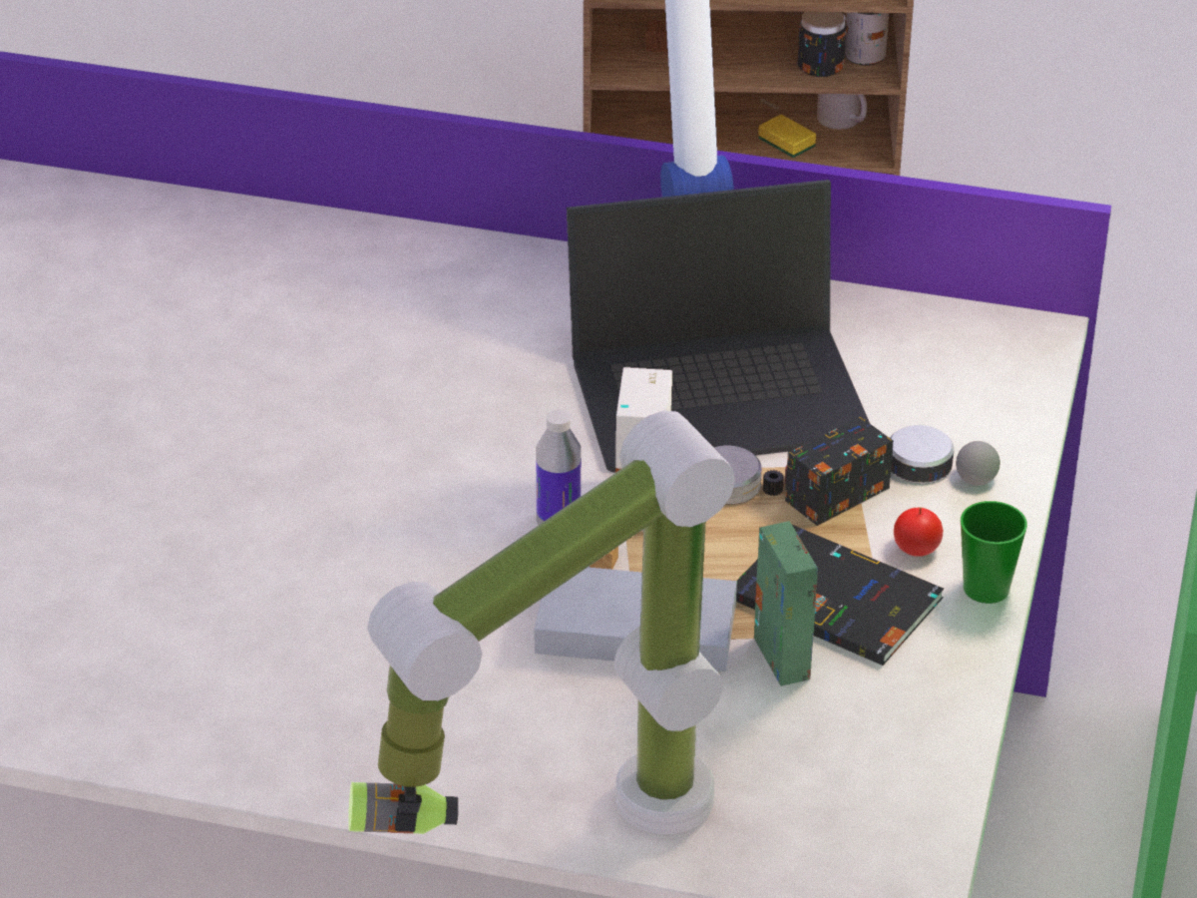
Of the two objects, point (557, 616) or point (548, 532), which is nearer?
point (548, 532)

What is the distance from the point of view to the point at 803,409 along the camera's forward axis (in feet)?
13.190

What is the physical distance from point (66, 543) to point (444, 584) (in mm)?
479

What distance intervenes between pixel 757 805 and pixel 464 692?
1.261ft

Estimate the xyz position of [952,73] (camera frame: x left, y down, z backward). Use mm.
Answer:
(-697, -740, -6048)

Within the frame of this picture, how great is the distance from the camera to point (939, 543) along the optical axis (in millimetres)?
3788

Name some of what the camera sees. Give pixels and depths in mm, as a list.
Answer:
- box (785,603): 3539 mm
- gear (773,482): 3886 mm

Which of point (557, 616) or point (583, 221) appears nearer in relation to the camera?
point (557, 616)

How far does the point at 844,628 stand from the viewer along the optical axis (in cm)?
368.0

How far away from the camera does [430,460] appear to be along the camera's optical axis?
395.1 centimetres

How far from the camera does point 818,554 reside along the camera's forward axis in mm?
3786

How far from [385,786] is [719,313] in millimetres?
1100

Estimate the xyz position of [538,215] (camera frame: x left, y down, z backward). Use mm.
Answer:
(85, -330, -4324)

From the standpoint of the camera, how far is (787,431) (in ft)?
13.070

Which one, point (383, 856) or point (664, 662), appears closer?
point (664, 662)

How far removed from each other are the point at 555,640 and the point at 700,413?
1.620 feet

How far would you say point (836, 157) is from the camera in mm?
5490

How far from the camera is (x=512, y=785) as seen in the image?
137.37 inches
